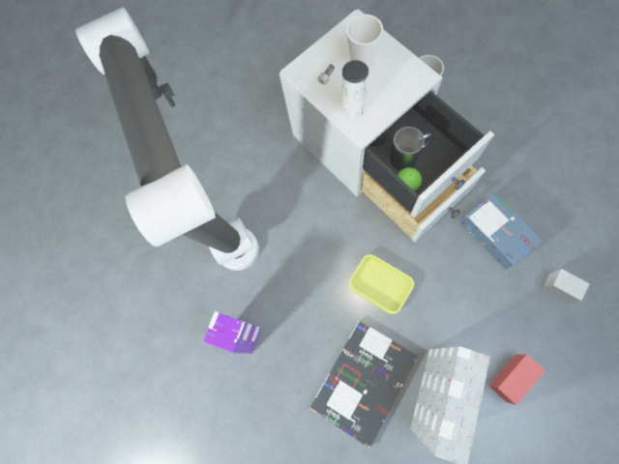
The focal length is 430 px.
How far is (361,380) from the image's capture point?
1.07 metres

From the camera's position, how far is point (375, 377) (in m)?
1.07

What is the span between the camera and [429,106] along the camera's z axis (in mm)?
1046

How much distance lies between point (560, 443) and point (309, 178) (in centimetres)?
90.5

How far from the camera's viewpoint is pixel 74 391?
1133 mm

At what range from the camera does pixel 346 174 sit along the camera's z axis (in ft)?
3.77

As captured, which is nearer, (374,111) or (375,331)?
(374,111)

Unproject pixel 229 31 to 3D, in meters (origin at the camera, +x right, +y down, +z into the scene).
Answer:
(-0.259, -0.652, 1.412)

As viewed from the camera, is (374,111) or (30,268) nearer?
(374,111)

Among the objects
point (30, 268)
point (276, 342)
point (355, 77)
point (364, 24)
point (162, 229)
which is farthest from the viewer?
point (30, 268)

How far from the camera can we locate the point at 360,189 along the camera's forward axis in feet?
3.90

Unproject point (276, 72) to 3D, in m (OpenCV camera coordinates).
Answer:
(-0.104, -0.496, 1.355)

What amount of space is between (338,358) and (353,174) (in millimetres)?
465

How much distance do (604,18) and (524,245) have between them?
0.80 meters

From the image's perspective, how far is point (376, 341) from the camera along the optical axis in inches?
42.99

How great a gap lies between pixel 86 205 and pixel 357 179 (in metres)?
0.80

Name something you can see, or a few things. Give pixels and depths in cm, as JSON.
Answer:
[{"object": "box", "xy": [450, 401], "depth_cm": 78.2}, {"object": "block", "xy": [516, 379], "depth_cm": 99.8}, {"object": "can", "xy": [354, 88], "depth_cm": 85.6}]

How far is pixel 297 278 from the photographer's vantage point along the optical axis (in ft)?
3.84
